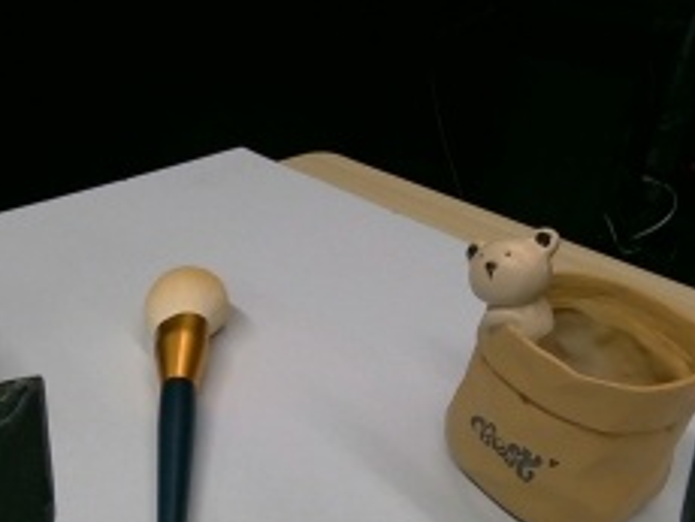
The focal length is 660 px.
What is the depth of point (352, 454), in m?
0.287
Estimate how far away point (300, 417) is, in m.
0.308
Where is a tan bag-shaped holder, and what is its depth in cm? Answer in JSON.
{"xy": [575, 402], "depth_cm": 21.1}
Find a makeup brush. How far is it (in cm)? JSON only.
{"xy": [188, 309], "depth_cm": 34.1}
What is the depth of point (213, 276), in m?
0.361
